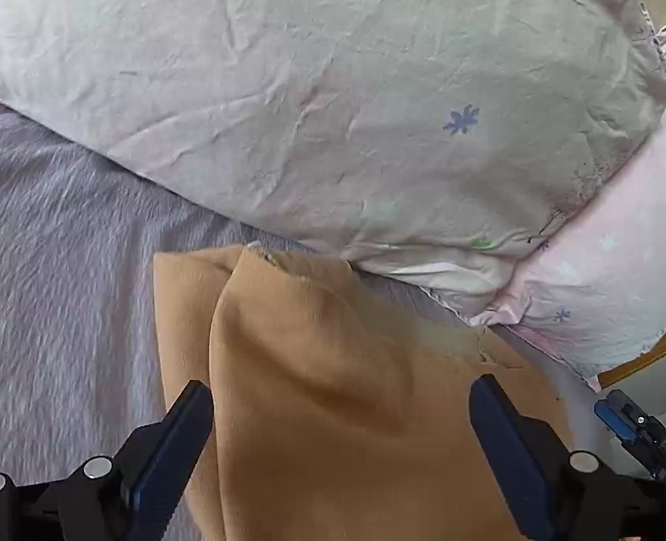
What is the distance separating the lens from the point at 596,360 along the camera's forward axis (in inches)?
22.08

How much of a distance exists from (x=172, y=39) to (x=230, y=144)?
0.057 meters

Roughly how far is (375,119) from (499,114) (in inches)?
2.95

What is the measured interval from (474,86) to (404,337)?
18.5 cm

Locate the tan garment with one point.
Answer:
[346, 473]

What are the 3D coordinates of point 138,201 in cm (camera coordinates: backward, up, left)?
(-19.1, 3.6, 10.1)

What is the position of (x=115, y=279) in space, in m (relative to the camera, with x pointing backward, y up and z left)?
(-0.165, -0.003, 0.098)

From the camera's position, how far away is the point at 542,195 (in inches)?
11.16

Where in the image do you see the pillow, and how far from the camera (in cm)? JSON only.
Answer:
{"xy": [280, 48], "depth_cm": 14.7}

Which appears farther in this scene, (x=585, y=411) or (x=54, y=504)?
(x=585, y=411)

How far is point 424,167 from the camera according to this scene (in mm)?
215

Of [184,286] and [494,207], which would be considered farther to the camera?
[494,207]

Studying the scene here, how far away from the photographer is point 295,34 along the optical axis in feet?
0.476

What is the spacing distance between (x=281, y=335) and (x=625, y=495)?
15.1 cm

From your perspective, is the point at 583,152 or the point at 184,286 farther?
the point at 583,152

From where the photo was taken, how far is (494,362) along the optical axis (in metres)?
0.378

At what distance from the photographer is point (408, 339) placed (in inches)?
11.76

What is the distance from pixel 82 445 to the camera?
0.394ft

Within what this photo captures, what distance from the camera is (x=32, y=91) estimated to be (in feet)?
0.456
